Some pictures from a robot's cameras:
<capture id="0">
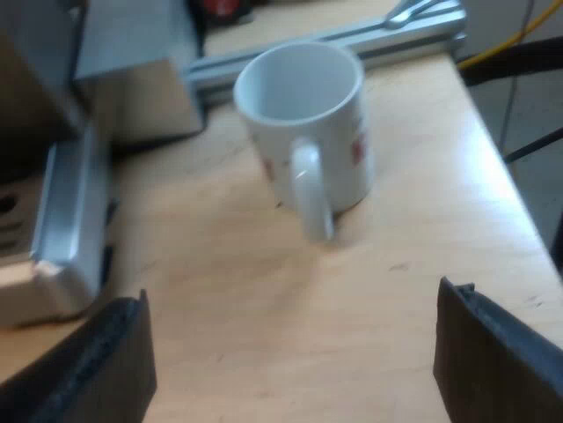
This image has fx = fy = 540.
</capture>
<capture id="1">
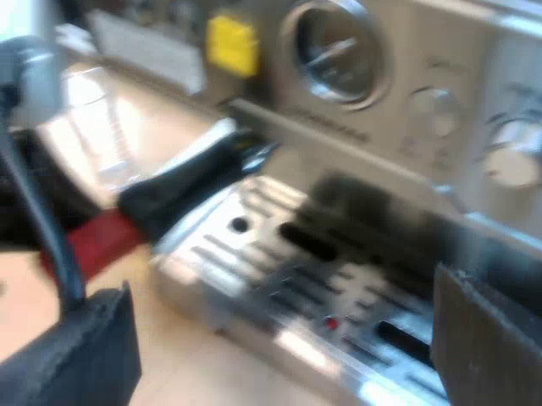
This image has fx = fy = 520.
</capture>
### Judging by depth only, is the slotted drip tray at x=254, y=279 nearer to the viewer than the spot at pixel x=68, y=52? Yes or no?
yes

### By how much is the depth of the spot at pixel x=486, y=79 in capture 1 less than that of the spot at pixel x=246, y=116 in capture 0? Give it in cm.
16

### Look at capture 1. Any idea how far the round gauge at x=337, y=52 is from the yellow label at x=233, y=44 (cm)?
5

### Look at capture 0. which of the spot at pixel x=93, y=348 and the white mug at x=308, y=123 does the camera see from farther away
white mug at x=308, y=123

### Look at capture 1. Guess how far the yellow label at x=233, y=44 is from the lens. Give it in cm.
22

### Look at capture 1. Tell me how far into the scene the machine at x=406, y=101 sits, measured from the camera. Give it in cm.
19

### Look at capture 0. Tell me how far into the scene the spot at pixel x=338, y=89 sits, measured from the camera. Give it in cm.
36

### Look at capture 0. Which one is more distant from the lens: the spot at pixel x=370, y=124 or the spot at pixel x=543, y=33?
spot at pixel x=543, y=33

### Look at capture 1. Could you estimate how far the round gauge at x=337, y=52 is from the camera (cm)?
20

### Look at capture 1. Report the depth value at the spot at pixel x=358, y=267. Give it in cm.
40

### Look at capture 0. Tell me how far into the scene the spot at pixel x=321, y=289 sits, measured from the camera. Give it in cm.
34

